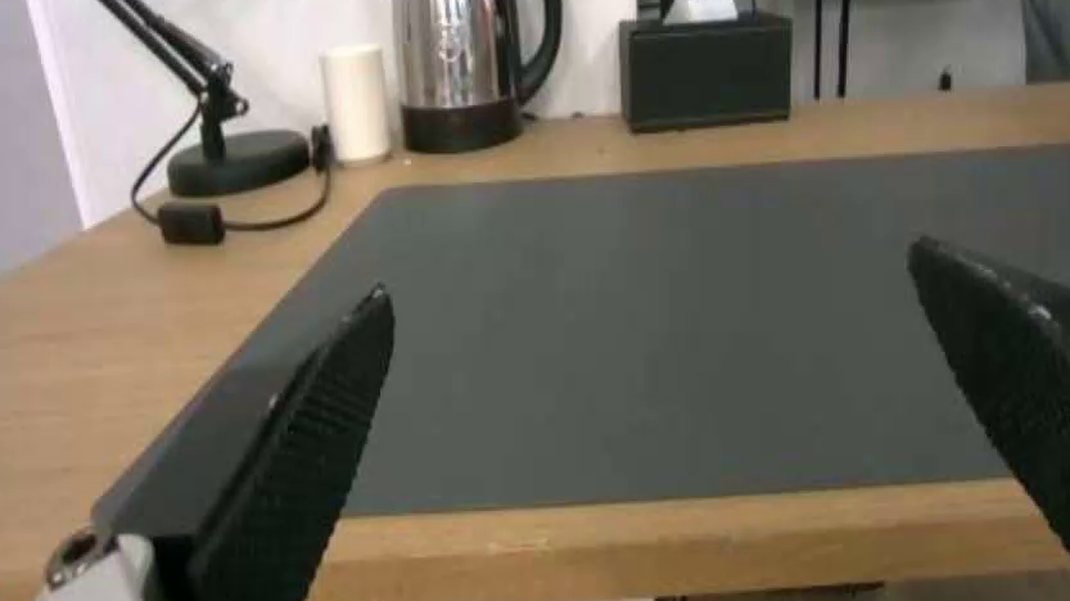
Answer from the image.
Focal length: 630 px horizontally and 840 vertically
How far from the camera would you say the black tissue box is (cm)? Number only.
71.8
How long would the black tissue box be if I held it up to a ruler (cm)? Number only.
20.1
